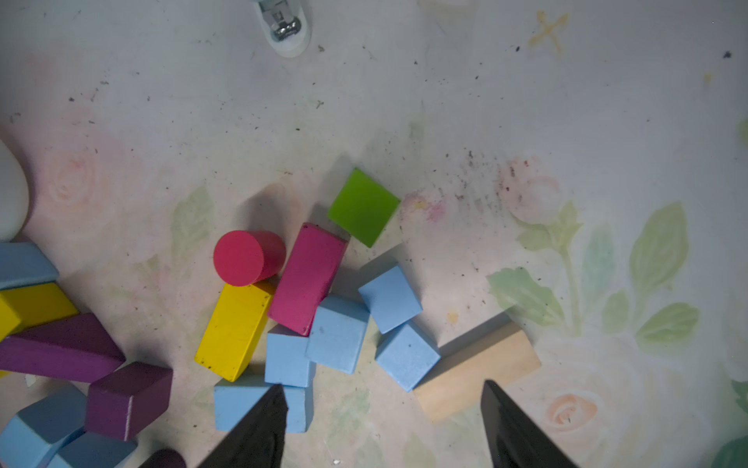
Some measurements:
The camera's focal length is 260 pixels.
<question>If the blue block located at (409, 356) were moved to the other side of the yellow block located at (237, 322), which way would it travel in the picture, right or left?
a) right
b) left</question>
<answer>b</answer>
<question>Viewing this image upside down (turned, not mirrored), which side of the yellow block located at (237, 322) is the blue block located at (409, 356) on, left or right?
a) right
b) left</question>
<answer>b</answer>
